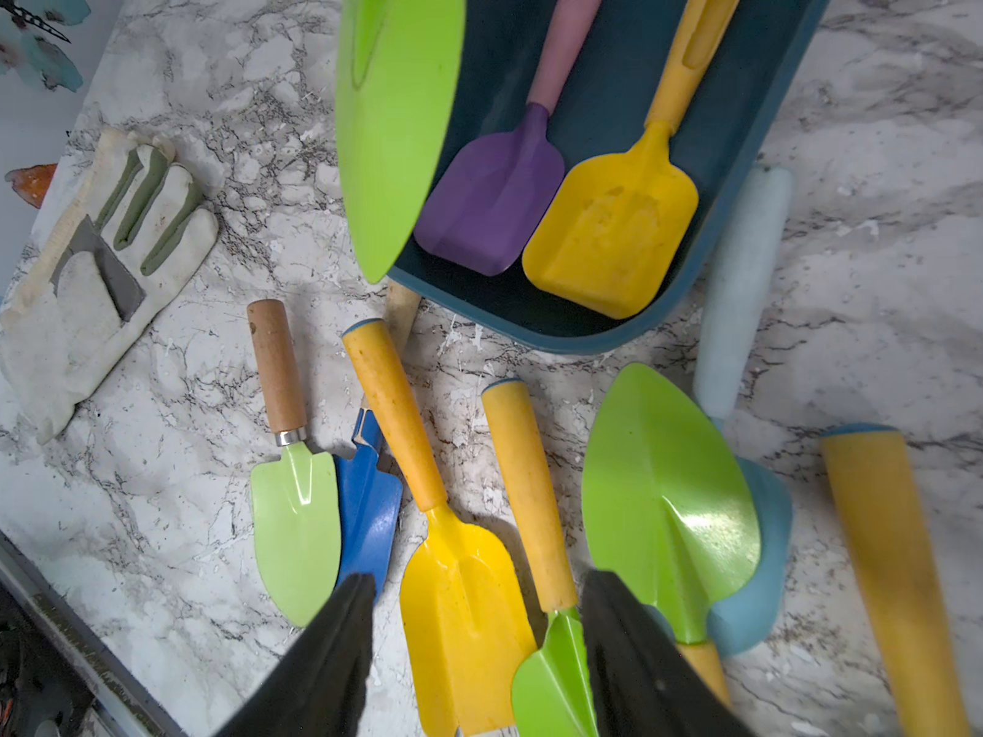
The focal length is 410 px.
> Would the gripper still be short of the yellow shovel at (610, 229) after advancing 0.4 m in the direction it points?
No.
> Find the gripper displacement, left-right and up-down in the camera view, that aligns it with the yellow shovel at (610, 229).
0.073 m to the right; 0.051 m up.
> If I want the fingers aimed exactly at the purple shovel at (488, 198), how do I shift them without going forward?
0.010 m to the right; 0.061 m up.
